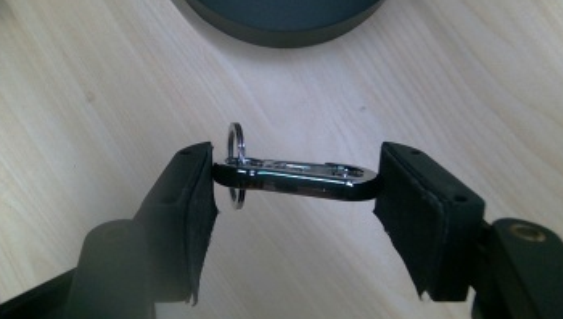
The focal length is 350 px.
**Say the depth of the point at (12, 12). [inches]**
Looks like 7.9 in.

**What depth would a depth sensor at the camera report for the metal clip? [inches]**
Roughly 3.7 in.

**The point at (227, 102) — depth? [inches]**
I'd say 8.1 in.

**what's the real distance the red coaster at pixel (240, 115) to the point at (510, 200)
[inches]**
I'd need a view that shows the red coaster, and this one doesn't.

